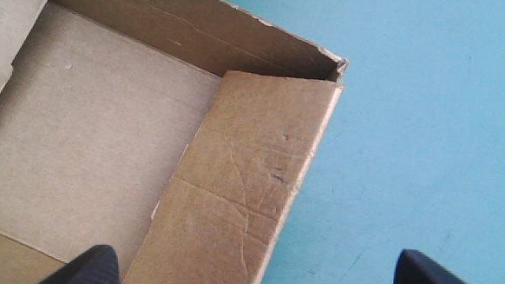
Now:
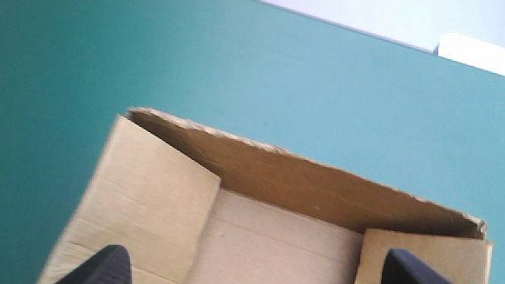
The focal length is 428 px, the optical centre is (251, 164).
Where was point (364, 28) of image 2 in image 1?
out of view
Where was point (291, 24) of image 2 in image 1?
out of view
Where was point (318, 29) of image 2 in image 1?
out of view
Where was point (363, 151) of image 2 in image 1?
out of view
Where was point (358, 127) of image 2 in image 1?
out of view
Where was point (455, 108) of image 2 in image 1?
out of view
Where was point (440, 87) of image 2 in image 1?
out of view
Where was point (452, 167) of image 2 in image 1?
out of view
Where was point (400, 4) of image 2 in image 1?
out of view
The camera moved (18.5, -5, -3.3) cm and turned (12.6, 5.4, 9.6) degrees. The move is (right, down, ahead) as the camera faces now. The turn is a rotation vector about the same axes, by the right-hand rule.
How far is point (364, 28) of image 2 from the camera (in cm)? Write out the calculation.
Same point in image 1: out of view, so can't triangulate
Depth: about 49.7 cm
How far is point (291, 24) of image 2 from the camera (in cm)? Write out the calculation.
Same point in image 1: out of view, so can't triangulate
Depth: about 48.6 cm
